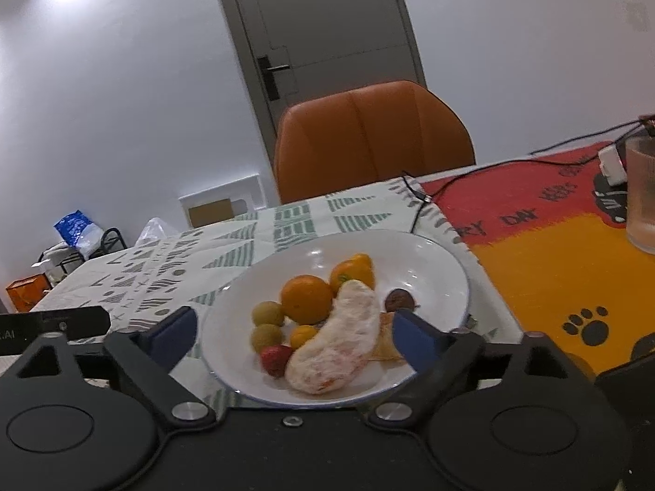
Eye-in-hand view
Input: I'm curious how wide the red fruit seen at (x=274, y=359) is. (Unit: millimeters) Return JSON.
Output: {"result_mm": 21}
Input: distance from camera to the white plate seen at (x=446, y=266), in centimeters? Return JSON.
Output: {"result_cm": 25.5}
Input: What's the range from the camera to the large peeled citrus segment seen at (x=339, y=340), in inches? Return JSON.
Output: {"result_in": 8.7}
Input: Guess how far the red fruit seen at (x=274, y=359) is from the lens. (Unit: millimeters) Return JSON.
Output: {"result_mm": 234}
